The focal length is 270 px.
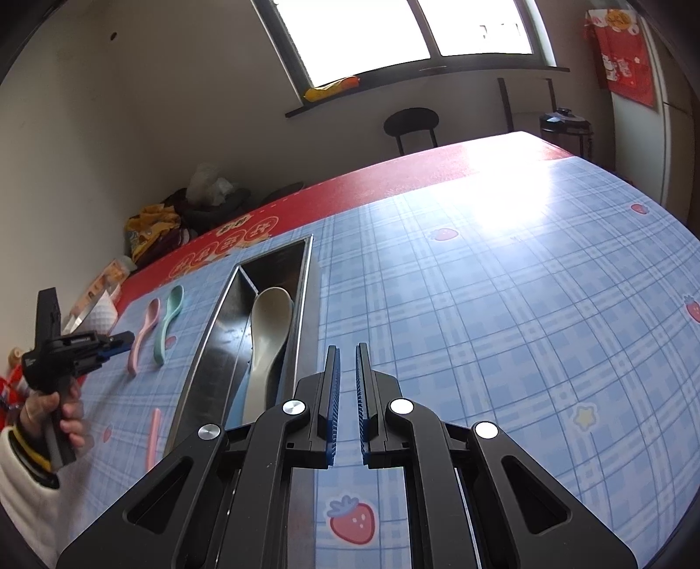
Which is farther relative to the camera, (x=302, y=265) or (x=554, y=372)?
(x=302, y=265)

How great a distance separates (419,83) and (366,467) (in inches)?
52.39

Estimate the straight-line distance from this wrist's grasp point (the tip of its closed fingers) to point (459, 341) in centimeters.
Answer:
8.0

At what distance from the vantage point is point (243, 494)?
4.4 cm

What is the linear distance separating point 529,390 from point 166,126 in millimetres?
1622

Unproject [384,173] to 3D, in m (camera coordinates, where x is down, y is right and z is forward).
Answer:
(-0.213, 0.071, 0.458)

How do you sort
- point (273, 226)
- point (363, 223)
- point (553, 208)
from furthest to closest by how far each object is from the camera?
point (273, 226) > point (363, 223) > point (553, 208)

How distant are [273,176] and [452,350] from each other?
4.156 ft

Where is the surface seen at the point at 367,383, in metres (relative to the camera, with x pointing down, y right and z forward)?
(0.032, 0.008, 0.090)

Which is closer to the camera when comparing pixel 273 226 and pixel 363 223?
pixel 363 223

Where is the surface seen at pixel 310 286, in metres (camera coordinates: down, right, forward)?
(-0.003, -0.028, 0.217)

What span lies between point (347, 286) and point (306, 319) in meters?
0.073

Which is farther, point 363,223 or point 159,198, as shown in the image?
point 159,198

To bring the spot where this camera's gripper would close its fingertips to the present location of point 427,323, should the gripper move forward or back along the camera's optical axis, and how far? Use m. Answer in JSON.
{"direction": "forward", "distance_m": 0.055}

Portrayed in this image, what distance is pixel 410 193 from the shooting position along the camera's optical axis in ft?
1.171

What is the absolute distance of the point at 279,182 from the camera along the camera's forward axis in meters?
1.218

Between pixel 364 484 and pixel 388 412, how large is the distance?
77mm

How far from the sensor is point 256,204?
49.78 inches

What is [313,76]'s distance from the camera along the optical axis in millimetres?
1011

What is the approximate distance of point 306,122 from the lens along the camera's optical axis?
1045 millimetres

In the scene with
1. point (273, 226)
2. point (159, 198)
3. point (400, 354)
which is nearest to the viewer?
point (400, 354)

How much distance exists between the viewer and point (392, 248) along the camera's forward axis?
0.267m

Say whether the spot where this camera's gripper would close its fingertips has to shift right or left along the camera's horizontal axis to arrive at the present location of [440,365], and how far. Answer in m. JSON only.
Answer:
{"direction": "right", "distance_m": 0.057}

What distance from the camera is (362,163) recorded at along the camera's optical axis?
1.163 metres

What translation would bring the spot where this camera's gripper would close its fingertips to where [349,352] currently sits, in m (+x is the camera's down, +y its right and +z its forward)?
(0.007, 0.002, 0.061)

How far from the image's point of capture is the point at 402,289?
0.719ft

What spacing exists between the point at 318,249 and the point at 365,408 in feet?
0.861
